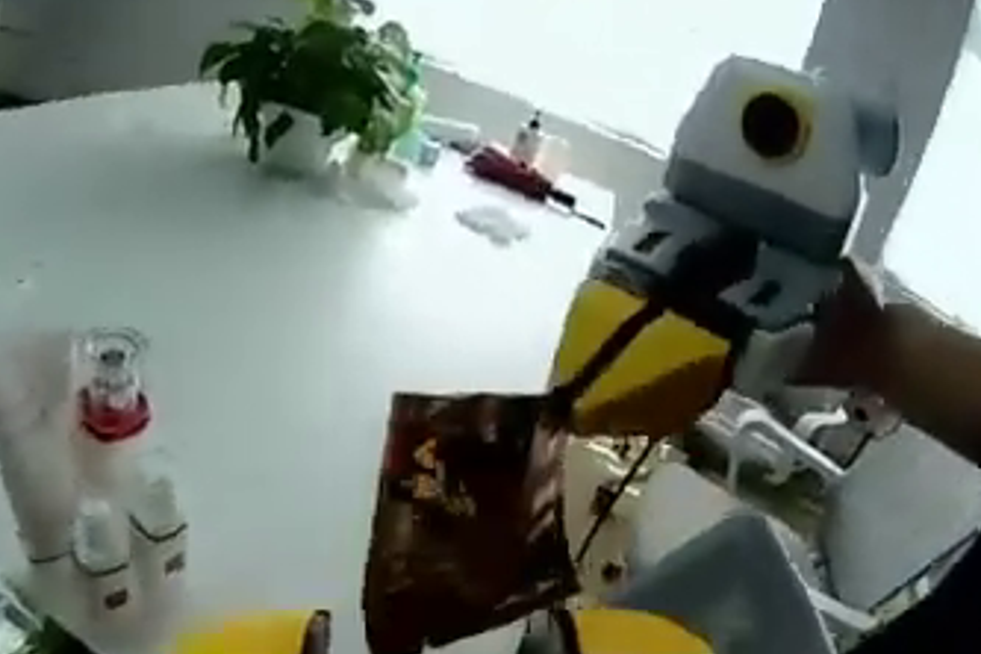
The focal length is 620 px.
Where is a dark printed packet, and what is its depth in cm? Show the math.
Location: (466, 549)
Endpoints: (372, 528), (564, 528)
Apparent size = 564 - 372 = 192 px
Physical size ~ 4.0 cm
Depth = focal length * physical size / apparent size = 620 * 4.0 / 192 = 12.9 cm
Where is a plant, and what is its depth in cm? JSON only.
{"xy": [337, 69], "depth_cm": 95.7}
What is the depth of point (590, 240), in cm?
135.0
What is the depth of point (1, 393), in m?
0.24
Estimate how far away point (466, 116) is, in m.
2.36
